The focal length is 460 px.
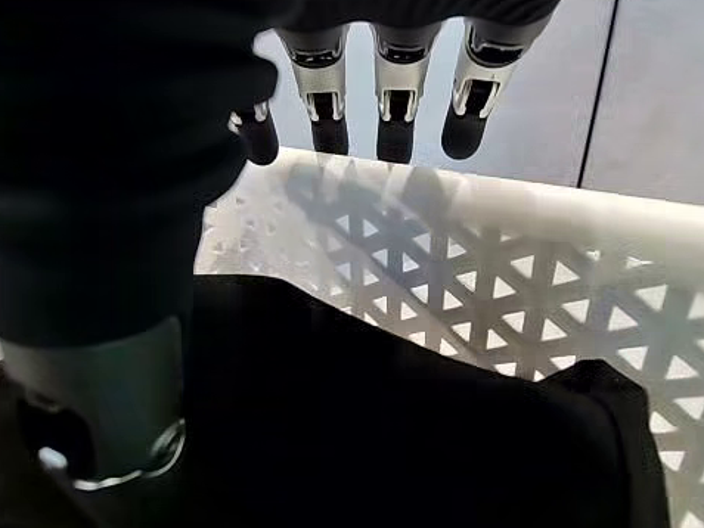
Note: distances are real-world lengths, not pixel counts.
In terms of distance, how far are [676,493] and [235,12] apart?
0.480 ft

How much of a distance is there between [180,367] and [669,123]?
1.430 feet

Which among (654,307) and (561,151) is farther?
(561,151)

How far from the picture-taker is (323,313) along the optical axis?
0.366ft

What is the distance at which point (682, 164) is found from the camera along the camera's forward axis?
374 mm

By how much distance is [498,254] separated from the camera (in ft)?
0.435

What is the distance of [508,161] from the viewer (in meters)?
0.492

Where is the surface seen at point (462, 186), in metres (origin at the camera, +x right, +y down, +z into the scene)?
(0.032, -0.023, 0.136)

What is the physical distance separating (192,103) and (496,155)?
49.3 cm

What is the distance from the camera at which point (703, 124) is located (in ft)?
1.178

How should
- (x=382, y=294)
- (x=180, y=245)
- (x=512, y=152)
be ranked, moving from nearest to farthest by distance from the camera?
1. (x=180, y=245)
2. (x=382, y=294)
3. (x=512, y=152)

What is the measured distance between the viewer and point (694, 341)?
0.103 meters

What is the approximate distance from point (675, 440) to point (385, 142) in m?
0.120

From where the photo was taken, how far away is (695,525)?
11.9 centimetres

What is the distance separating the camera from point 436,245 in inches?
5.70

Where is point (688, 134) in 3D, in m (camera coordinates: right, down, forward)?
(0.266, -0.102, 0.368)

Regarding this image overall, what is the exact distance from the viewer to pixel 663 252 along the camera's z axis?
100 millimetres

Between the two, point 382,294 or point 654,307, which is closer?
point 654,307

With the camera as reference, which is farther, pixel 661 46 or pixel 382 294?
pixel 661 46

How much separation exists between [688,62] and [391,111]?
13.85 inches

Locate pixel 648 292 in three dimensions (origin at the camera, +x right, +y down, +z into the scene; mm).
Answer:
(69, 7, 107)

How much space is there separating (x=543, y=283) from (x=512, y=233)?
1.6 centimetres

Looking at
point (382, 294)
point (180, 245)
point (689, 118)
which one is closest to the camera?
point (180, 245)
